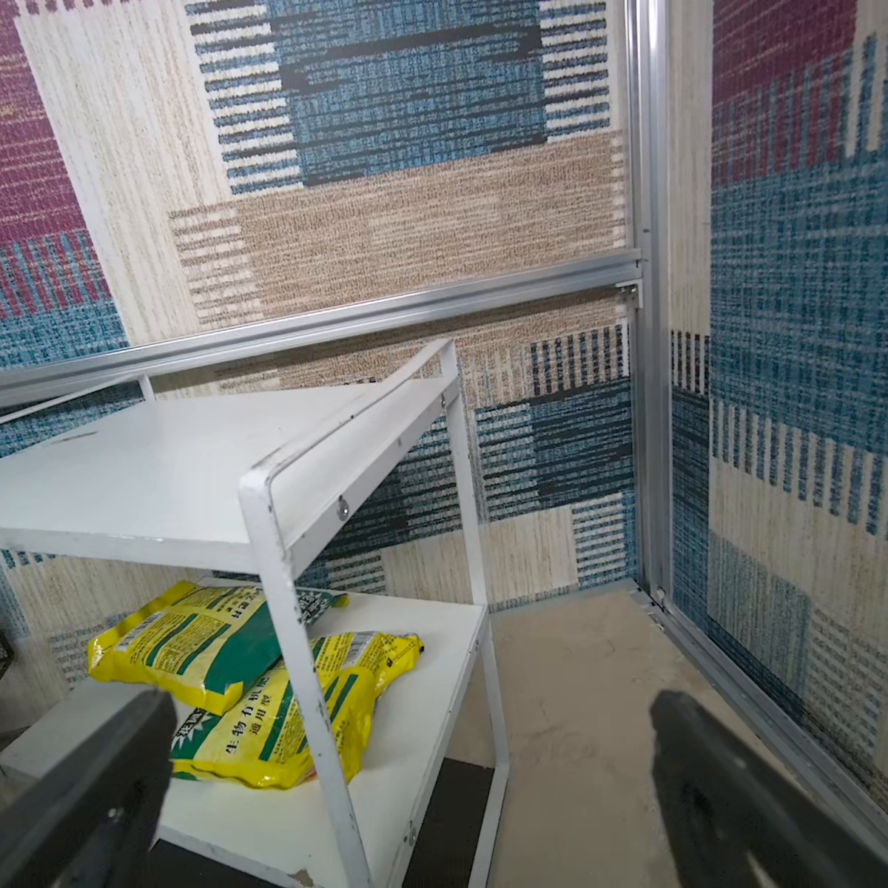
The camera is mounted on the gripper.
Input: Say whether the bag seen at x=250, y=747 is less than 50 cm from the pincer tips. Return a boolean.
Output: true
